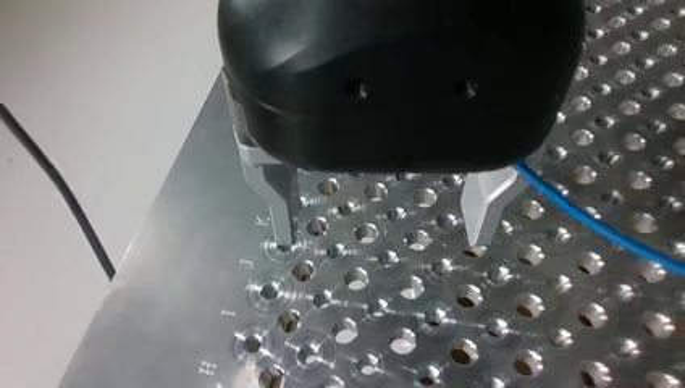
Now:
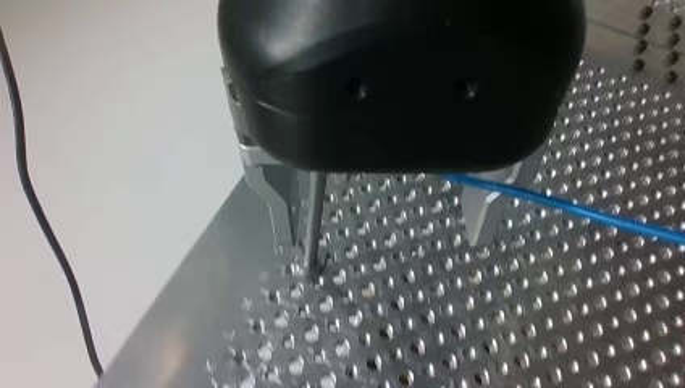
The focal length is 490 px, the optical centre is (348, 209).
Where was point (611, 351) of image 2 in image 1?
out of view
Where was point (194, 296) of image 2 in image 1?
[219, 156]
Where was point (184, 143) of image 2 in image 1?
[164, 19]
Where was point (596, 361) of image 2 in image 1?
out of view
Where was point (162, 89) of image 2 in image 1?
out of view
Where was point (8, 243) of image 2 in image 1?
out of view
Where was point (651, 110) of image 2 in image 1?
out of view
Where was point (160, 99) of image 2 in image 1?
out of view
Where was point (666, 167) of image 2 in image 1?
out of view
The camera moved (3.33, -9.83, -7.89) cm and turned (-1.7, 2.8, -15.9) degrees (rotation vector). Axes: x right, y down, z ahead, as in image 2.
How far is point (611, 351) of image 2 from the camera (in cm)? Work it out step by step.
Same point in image 1: out of view, so can't triangulate
Depth ~ 30.5 cm
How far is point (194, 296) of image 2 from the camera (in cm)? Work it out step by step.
Same point in image 1: (219, 156)
Lens distortion: small
Corrected for the turn = (219, 156) rotated by (1.7, -2.8, 15.9) degrees = (215, 103)
Disparity in y = 103 - 296 = -193 px
Pixels from centre = 103 - 209 = -106 px
Depth = (focal length * move down - pixels from centre * move ahead) / disparity = (490 * (-9.83) - (-106) * (-7.89)) / (-193) = (-4816.7 - 836.34) / (-193) = -5653.04 / (-193) = 29.3 cm
